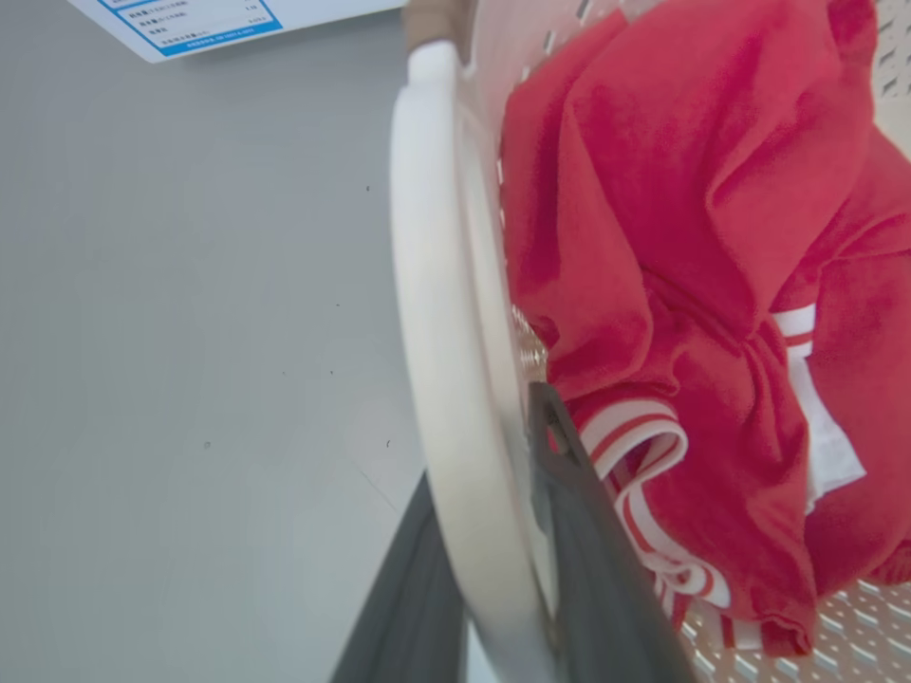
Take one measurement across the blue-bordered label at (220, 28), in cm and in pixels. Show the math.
Physical span ~ 7.1 cm
Endpoints: (132, 28), (281, 28)
Span in the image = 281 - 132 = 149 px
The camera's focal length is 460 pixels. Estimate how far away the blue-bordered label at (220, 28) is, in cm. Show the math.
Depth = focal length * physical span / span in the image = 460 * 7.1 / 149 = 21.9 cm
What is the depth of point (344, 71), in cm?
22.4
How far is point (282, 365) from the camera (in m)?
0.227
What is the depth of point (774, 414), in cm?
14.0
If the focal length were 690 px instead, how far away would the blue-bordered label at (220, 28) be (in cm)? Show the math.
Depth = focal length * physical span / span in the image = 690 * 7.1 / 149 = 32.9 cm
